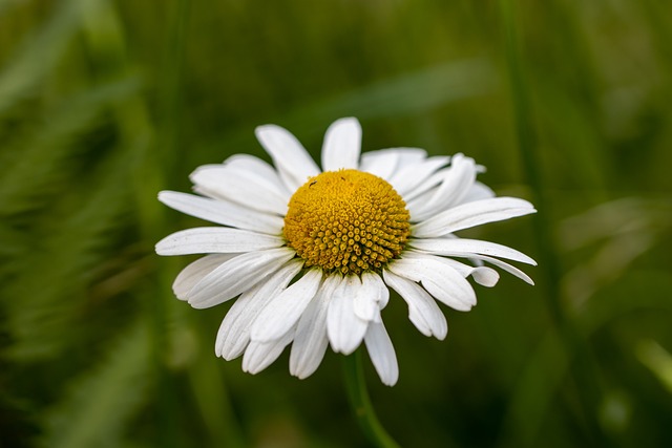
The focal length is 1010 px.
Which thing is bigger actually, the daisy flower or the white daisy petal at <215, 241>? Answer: The daisy flower is bigger in reality.
